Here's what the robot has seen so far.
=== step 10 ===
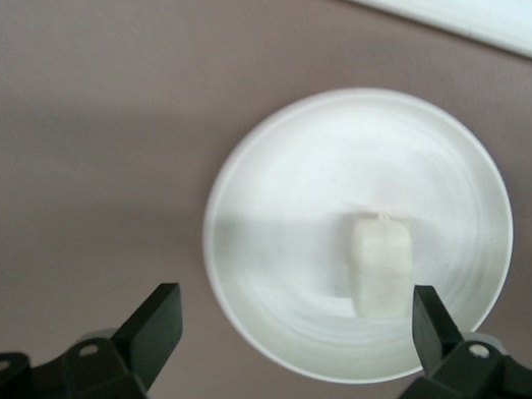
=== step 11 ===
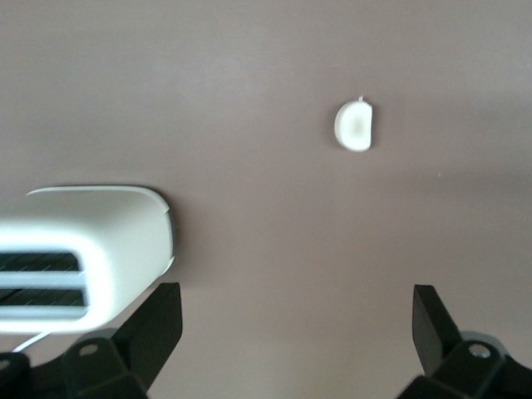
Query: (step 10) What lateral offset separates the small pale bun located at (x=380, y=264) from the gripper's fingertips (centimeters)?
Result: 4.8 cm right
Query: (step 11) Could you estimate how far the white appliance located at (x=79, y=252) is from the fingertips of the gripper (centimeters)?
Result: 35.5 cm
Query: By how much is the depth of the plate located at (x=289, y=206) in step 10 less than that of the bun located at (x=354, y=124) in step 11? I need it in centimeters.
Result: 25.4 cm
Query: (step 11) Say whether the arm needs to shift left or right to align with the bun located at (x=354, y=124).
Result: right
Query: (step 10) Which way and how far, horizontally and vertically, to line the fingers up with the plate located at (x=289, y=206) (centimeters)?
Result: 1.1 cm left, 2.2 cm up
